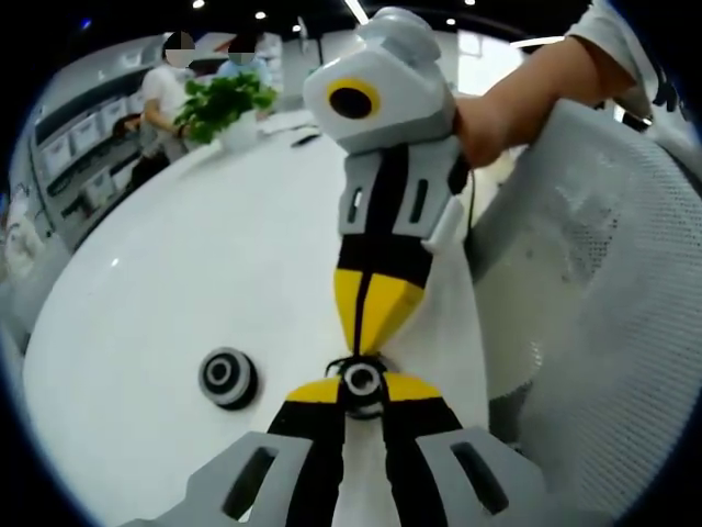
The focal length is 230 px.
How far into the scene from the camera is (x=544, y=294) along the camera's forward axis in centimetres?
13.9

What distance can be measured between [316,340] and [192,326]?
0.12 m

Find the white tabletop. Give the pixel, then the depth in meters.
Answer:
(166, 276), 0.223 meters

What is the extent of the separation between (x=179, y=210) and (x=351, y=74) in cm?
45.5

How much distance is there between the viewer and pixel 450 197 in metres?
0.10

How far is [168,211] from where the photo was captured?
36.9cm

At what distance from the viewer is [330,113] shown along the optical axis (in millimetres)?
107

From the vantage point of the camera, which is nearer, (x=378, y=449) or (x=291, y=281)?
(x=378, y=449)

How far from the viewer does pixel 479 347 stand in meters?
0.15

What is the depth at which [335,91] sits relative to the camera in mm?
91

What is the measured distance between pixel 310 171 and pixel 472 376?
394mm

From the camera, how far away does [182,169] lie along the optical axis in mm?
649

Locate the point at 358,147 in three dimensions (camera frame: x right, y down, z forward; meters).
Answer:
(0.001, -0.079, 0.137)

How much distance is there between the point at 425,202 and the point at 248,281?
0.17m

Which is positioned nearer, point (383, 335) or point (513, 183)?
point (383, 335)

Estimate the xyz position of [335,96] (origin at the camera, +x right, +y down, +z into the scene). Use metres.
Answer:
(-0.011, -0.088, 0.094)

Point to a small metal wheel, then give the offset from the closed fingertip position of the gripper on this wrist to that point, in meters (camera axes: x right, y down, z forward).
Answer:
(362, 379), offset (0.000, 0.005, 0.009)

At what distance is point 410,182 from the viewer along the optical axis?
0.383ft

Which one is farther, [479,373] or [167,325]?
[167,325]
